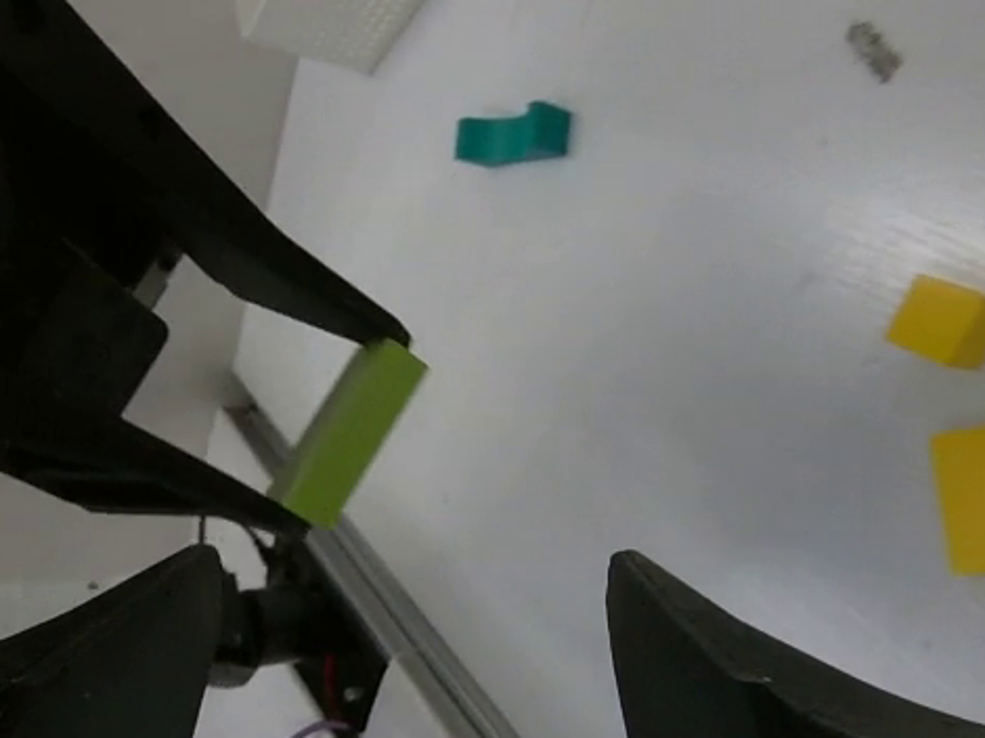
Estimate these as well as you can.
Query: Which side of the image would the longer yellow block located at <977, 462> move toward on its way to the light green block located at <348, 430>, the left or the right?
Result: left
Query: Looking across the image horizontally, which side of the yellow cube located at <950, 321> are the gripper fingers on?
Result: left
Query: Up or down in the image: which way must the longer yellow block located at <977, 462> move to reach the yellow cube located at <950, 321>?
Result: up
